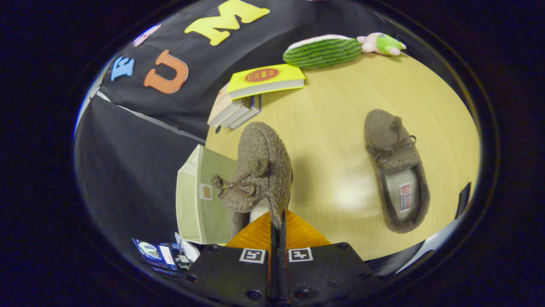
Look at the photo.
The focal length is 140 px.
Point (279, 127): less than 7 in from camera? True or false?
false
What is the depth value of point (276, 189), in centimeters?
The depth is 13 cm.
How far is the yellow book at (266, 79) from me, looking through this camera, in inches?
16 in from the camera.
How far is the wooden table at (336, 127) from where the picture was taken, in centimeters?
About 30 cm from the camera.
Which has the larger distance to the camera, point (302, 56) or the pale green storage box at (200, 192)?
I think point (302, 56).
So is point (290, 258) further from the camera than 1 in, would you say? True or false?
true
